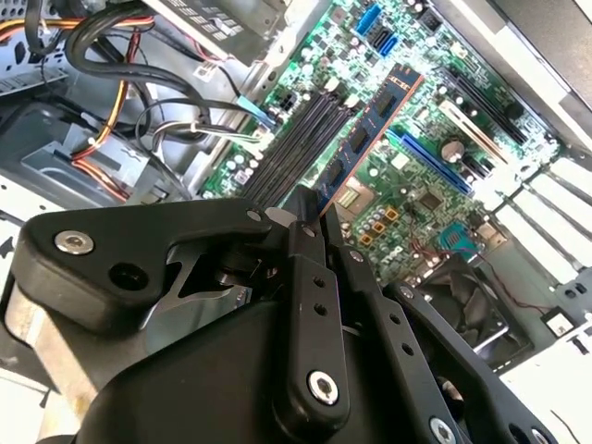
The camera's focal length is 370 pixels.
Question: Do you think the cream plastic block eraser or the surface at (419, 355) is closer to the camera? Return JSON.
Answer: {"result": null}

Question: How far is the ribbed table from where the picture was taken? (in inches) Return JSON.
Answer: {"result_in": null}

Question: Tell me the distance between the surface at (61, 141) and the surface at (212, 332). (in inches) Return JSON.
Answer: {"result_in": 11}

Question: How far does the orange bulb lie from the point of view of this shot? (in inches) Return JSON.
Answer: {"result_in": null}

